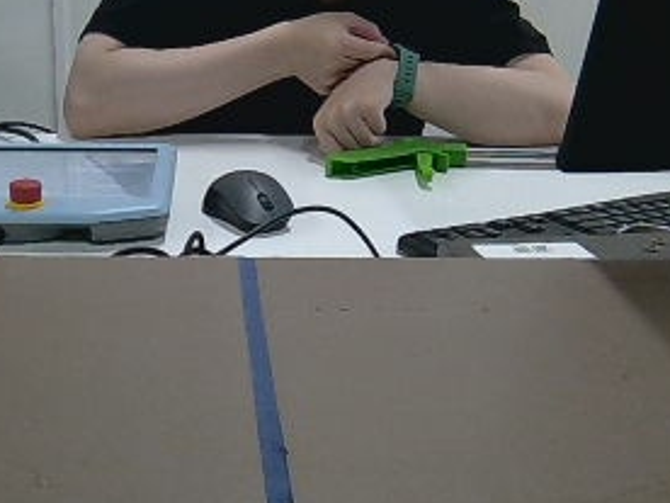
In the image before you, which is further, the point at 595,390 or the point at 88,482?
the point at 595,390

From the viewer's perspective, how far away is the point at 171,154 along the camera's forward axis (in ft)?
3.66

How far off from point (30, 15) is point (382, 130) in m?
1.46

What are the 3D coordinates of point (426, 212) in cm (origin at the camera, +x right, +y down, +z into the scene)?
(8.6, -3.7, 109.7)

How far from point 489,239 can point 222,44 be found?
0.45 m

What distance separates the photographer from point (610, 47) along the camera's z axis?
0.71 m

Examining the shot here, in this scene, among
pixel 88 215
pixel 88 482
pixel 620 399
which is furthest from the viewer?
pixel 88 215

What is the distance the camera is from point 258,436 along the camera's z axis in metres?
0.47

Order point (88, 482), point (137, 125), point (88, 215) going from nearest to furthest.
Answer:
point (88, 482)
point (88, 215)
point (137, 125)

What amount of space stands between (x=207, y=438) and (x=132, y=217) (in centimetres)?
52.1

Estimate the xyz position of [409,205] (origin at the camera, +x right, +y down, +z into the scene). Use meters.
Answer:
(0.071, -0.045, 1.118)

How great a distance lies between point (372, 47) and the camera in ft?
4.18

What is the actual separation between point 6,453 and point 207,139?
0.87m

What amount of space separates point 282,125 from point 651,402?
87.8cm

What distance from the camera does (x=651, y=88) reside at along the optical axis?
28.85 inches

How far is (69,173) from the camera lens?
105.4 centimetres

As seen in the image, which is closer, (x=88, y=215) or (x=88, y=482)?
(x=88, y=482)

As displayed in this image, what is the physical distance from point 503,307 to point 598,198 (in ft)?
1.90

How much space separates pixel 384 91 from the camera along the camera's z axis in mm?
1250

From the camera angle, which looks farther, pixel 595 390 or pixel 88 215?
pixel 88 215

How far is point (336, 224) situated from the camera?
41.39 inches

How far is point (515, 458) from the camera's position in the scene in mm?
472

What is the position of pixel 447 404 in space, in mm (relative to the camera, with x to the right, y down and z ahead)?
(50, 69, 512)
